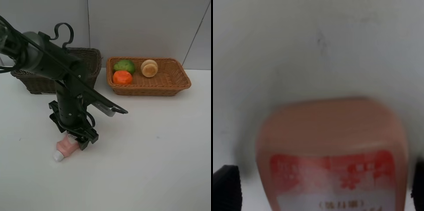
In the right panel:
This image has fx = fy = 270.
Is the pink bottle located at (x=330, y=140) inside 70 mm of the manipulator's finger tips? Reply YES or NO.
YES.
